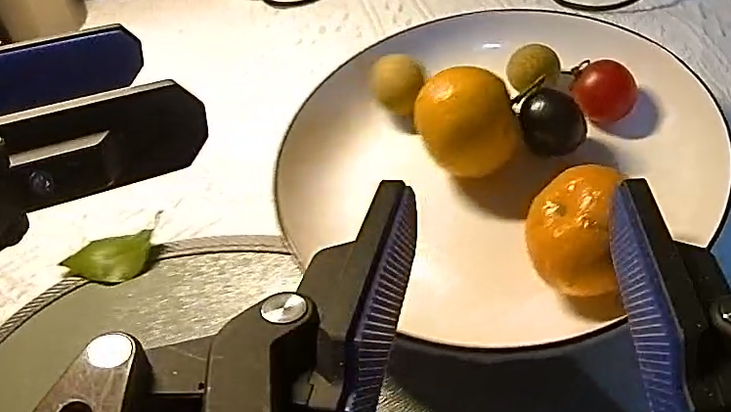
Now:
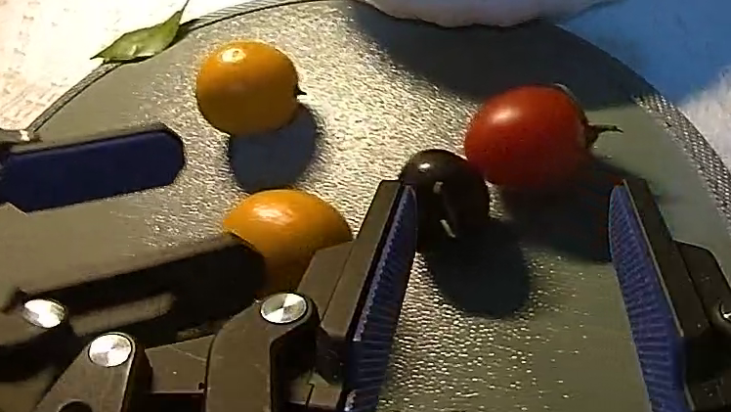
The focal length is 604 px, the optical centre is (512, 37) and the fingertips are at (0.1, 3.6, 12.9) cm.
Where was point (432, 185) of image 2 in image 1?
out of view
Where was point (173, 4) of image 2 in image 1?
[142, 212]
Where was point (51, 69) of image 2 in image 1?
[19, 259]
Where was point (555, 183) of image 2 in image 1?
out of view
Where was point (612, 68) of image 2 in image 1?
[598, 405]
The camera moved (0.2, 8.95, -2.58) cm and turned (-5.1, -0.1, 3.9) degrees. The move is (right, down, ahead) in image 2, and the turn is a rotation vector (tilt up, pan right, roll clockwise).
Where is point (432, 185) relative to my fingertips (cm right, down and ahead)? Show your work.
Same point in image 1: out of view, so can't triangulate
Depth by eye ≈ 14.9 cm
Right of the camera = (x − centre x) × depth ÷ focal length = (432 − 512) × 14.9 ÷ 604 = -2.0 cm
Down from the camera = (y − centre y) × depth ÷ focal length = (185 − 37) × 14.9 ÷ 604 = 3.7 cm
From the fingertips = (right, down, depth) − fingertips = (-2.0, 3.7, 14.9) − (0.1, 3.6, 12.9) = (-2.1, 0.1, 2.0) cm
Between the fingers? no
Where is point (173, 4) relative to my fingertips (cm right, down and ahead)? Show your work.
Same point in image 1: (142, 212)
Lens distortion: too large to triangulate
Depth by eye ≈ 27.0 cm
Right of the camera ≈ -17.1 cm
Down from the camera ≈ -1.7 cm
From the fingertips = (right, down, depth) − fingertips = (-17.1, -1.7, 27.0) − (0.1, 3.6, 12.9) = (-17.2, -5.3, 14.1) cm
Between the fingers? no
